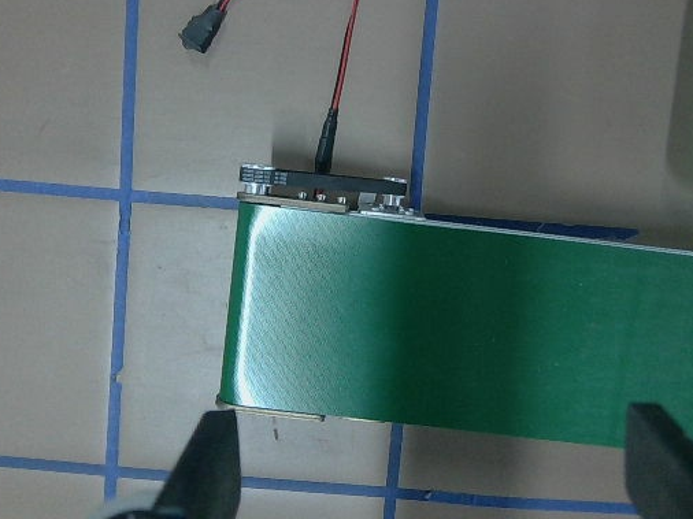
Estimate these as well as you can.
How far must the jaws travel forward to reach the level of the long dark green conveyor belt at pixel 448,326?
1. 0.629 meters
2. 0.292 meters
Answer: 2
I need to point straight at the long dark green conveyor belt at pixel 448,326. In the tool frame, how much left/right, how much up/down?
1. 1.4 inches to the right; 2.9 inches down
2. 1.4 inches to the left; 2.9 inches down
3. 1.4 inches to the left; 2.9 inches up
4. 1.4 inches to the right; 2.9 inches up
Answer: 1
